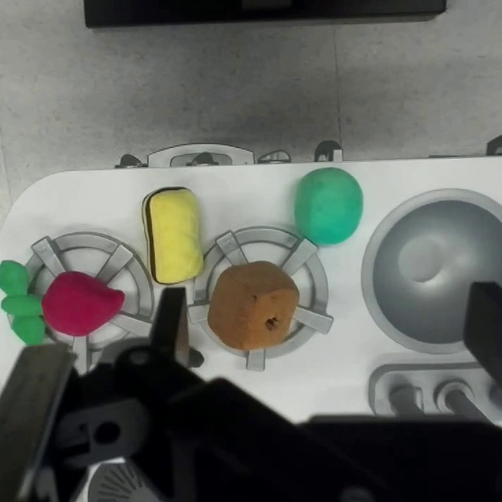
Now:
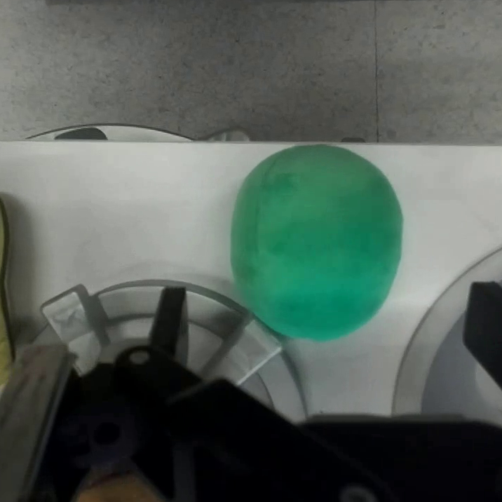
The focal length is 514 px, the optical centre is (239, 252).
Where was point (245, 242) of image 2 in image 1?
[301, 208]
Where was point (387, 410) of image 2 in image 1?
[359, 278]
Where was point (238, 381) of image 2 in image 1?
[296, 267]
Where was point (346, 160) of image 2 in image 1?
[341, 173]
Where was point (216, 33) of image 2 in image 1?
[222, 51]
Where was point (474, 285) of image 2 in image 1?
[393, 220]
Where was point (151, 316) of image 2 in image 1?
[258, 242]
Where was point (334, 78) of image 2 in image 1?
[307, 81]
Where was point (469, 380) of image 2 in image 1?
[395, 261]
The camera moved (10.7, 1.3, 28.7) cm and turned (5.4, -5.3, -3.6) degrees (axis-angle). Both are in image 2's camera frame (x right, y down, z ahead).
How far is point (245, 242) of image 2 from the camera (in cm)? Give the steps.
Same point in image 1: (301, 208)
Lens distortion: small
Without the rotation = (301, 208) rotated by (-5.4, 5.3, 3.6) degrees = (351, 262)
Shift in x = 351 − 245 = 106 px
Pixels from centre = 351 − 239 = 112 px
Depth = (focal length × move right − pixels from centre × move ahead) / shift = (514 × 10.7 − 112 × 28.7) / 106 = (5499.8 − 3214.4) / 106 = 2285.4 / 106 = 21.6 cm
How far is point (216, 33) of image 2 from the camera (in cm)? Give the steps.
Same point in image 1: (222, 51)
Lens distortion: small
Without the rotation = (222, 51) rotated by (-5.4, 5.3, 3.6) degrees = (280, 105)
Shift in y = 105 − 33 = 72 px
Pixels from centre = 105 − 252 = -147 px
Depth = (focal length × move down − pixels from centre × move ahead) / shift = (514 × 1.3 − (-147) × 28.7) / 72 = (668.2 − (-4218.9)) / 72 = 4887.1 / 72 = 67.9 cm
